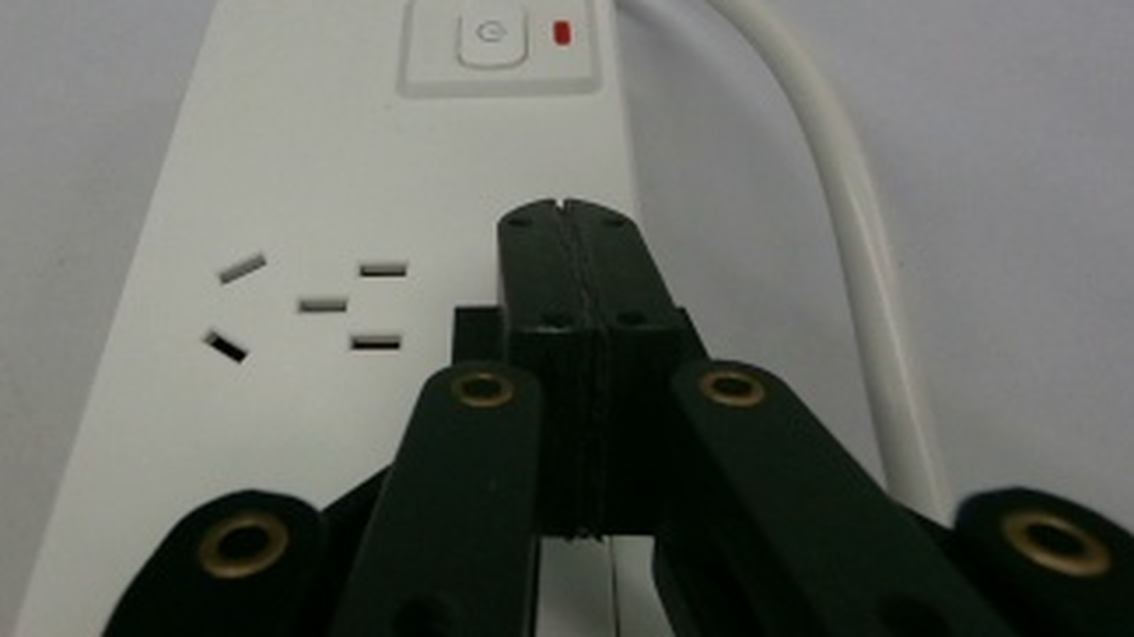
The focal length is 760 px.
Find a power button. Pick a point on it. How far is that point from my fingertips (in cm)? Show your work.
Where the fingertips would meet: pixel (552, 260), depth ≈ 11.2 cm
Power button: pixel (491, 22), depth ≈ 14.9 cm
Ahead = object depth − fingertip depth = 14.9 − 11.2 = 3.7 cm
Right of the fingertips ≈ -0.9 cm
Down from the fingertips ≈ -4.5 cm
Distance = √(ahead² + right² + down²) = √(3.7² + (-0.9)² + (-4.5)²) = 5.9 cm
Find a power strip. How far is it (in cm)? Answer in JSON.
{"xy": [393, 113], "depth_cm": 14.0}
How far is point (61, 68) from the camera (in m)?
0.19
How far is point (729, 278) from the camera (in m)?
0.15
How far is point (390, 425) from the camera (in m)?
0.11
